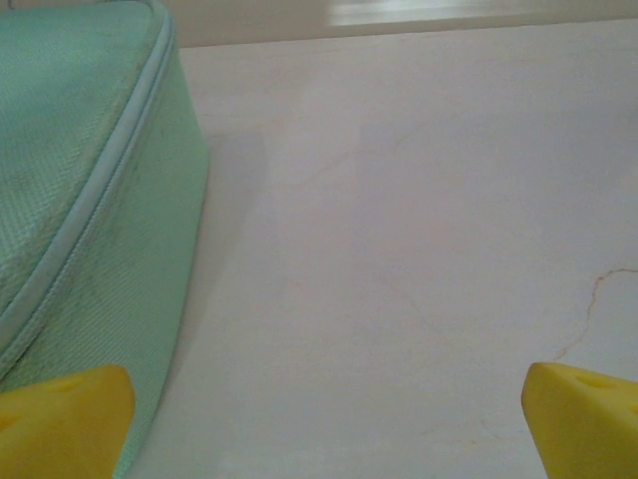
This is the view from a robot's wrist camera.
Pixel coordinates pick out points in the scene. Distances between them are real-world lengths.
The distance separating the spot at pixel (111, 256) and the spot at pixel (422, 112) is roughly 24cm.
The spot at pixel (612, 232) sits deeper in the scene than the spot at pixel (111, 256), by 8cm.
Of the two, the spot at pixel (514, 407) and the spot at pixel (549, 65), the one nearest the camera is the spot at pixel (514, 407).
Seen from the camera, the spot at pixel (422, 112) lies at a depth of 29cm.
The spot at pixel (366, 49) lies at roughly 36cm from the camera.
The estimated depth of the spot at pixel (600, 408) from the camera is 7cm.
